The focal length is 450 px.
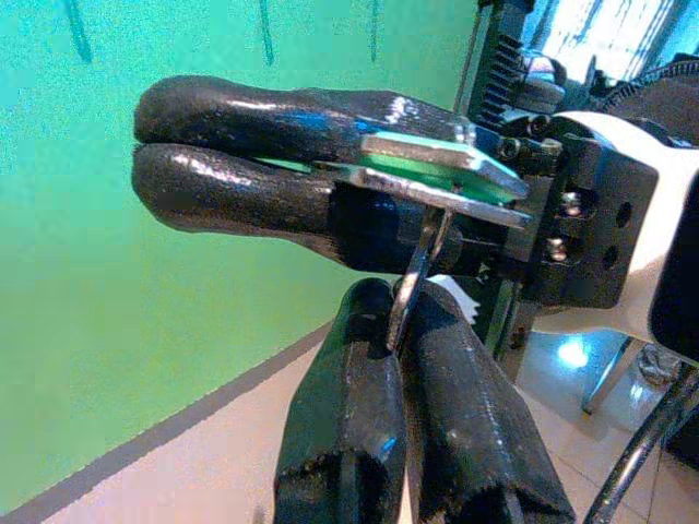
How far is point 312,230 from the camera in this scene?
0.215 feet

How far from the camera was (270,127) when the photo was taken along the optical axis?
0.211 ft

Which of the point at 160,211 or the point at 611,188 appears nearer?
the point at 160,211

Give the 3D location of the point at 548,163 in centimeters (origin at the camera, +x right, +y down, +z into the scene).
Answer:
(4.0, -2.2, 8.8)

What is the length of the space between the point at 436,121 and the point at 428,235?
0.02 m

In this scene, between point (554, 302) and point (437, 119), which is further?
point (554, 302)

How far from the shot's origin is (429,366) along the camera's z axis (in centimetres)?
6.9

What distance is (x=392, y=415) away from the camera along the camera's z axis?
6.2 cm

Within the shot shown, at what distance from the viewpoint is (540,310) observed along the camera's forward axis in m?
0.11

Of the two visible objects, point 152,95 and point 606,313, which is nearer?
point 152,95

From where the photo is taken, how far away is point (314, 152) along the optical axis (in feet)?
0.21

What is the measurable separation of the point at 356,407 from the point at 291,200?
0.03m

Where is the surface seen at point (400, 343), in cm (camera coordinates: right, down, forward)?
(0.8, 1.2, 7.6)

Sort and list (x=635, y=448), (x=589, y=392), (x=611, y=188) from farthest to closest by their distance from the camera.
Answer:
(x=589, y=392) > (x=635, y=448) > (x=611, y=188)

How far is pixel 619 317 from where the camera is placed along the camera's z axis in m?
0.11

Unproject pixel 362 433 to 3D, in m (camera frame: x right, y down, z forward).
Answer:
(0.002, 0.021, 0.059)

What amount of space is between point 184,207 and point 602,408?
2.954 feet

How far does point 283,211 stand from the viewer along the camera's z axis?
64 mm

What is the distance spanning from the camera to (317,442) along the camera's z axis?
6.0 cm

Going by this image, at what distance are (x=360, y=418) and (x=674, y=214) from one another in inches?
3.34

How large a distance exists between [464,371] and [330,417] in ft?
0.07

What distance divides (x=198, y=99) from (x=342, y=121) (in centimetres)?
2.1

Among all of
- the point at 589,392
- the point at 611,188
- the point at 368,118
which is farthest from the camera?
the point at 589,392
